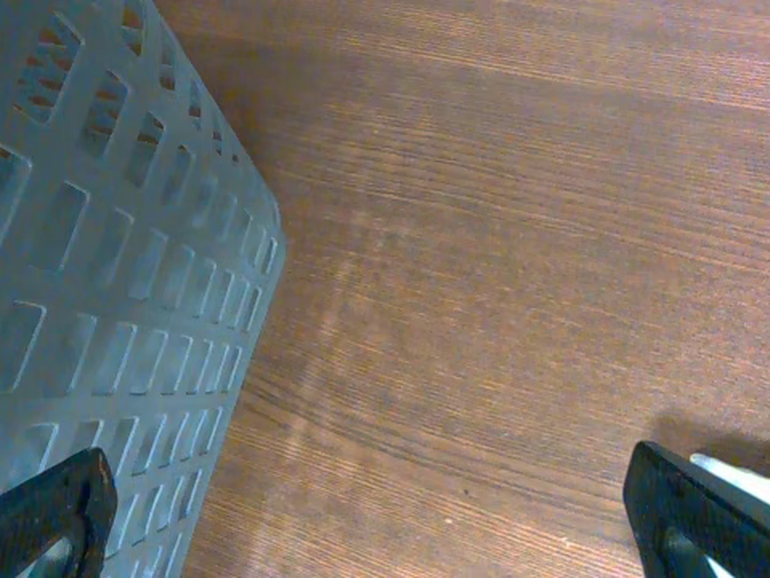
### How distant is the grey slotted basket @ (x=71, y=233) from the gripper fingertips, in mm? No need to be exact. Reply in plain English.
Distance from the fingertips to the grey slotted basket: 121 mm.

